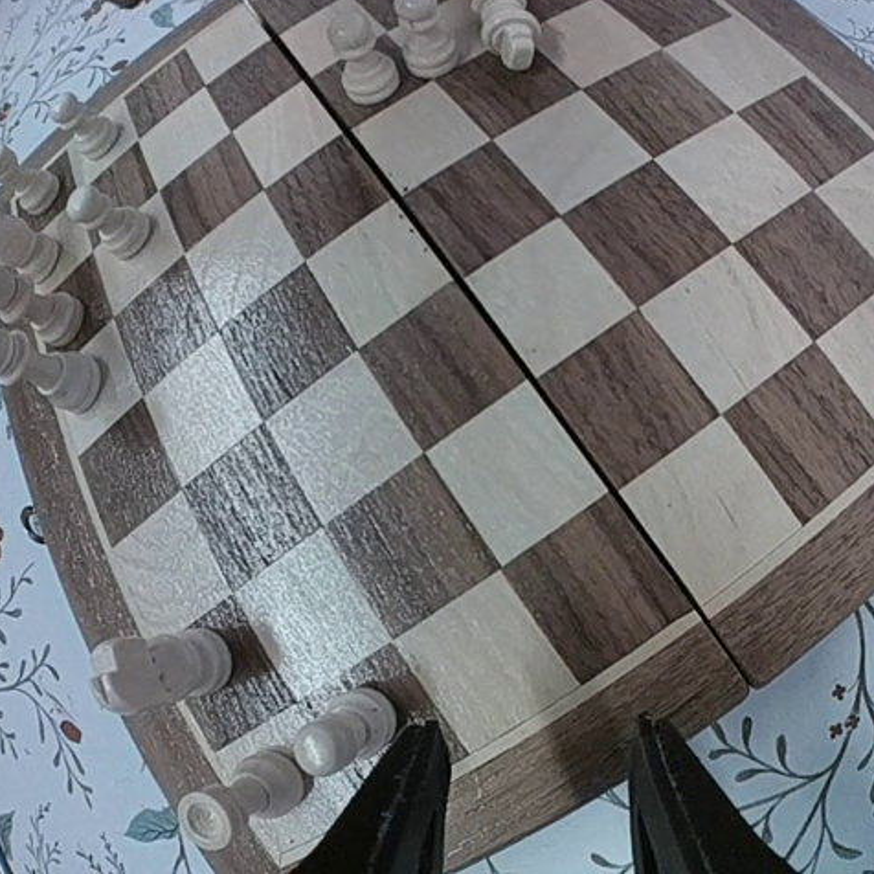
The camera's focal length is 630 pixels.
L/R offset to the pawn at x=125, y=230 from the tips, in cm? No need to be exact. Close to 12 centimeters left.
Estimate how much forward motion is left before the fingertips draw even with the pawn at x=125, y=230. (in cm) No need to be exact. I'd say 10 centimeters.
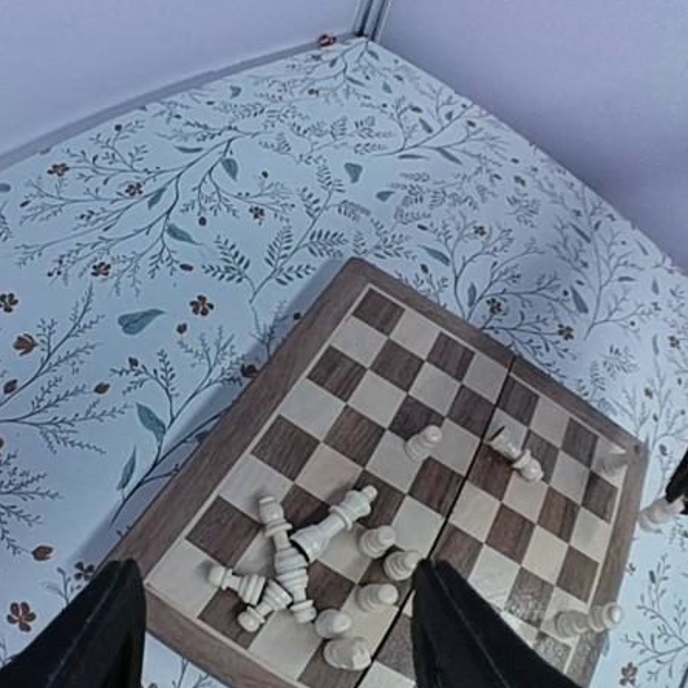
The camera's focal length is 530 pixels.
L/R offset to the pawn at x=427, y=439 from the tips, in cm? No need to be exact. Close to 8 centimeters right.
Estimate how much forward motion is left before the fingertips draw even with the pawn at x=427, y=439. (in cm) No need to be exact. I'd say 17 centimeters.
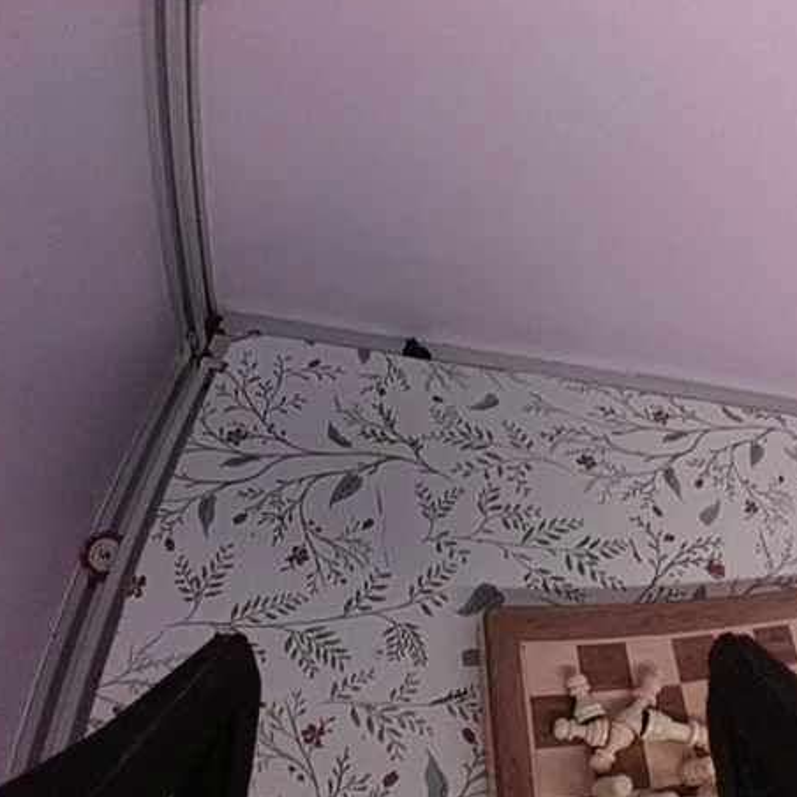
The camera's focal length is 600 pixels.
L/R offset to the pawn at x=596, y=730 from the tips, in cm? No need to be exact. Close to 6 centimeters right.
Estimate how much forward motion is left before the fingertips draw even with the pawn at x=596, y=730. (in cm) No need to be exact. I'd say 10 centimeters.
